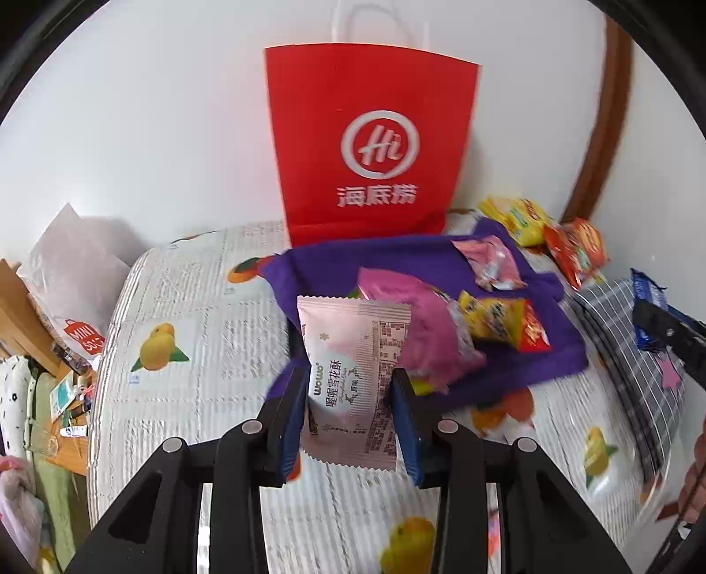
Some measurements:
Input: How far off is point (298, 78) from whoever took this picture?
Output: roughly 18.1 cm
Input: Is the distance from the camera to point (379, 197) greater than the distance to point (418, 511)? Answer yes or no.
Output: yes
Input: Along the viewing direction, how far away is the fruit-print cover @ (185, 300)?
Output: roughly 31.3 cm
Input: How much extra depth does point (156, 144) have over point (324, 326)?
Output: roughly 15.3 cm
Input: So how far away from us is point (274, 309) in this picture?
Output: roughly 30.8 cm
